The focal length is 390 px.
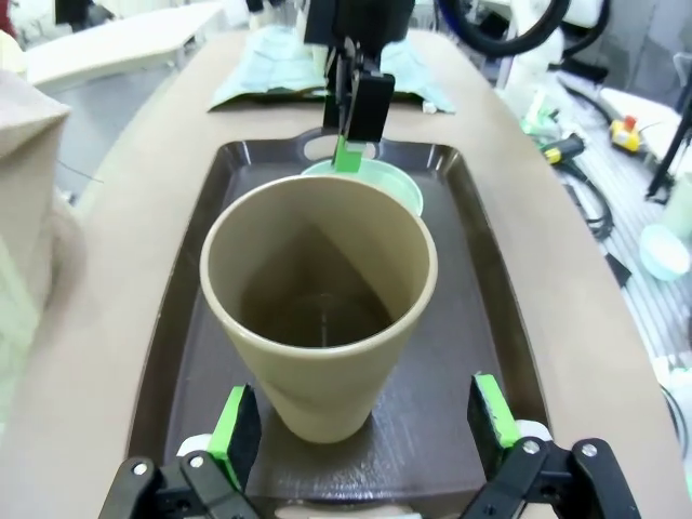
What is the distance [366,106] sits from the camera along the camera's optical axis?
265 mm

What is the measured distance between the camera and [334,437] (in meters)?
0.23

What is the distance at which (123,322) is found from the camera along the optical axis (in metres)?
0.30

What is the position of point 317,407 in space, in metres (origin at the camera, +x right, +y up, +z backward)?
(-0.012, -0.060, -0.160)

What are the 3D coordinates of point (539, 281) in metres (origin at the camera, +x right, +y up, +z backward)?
(0.189, -0.015, -0.352)

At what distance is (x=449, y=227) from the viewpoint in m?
0.39

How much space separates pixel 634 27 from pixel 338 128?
158.47 inches

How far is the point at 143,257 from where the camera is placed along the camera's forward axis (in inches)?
13.89

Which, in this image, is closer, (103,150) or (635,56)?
(103,150)

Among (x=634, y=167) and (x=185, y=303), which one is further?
(x=634, y=167)

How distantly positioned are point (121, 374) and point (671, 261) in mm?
787

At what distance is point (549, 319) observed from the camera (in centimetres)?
32.3

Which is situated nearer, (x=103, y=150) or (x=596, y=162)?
(x=596, y=162)

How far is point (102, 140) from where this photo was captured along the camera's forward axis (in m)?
2.14

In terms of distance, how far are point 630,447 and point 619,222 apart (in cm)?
55.4

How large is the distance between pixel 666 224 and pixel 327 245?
721 millimetres

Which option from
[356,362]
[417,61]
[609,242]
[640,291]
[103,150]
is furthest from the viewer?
[103,150]

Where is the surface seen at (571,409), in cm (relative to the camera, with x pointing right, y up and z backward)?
(18.2, -11.5, -26.6)

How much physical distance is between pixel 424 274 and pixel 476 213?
0.26 metres

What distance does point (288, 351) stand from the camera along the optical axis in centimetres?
11.5

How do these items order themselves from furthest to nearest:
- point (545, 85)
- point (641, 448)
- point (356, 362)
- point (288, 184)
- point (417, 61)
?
point (545, 85)
point (417, 61)
point (641, 448)
point (288, 184)
point (356, 362)

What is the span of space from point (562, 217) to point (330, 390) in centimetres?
39.6

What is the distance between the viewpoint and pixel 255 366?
138 millimetres
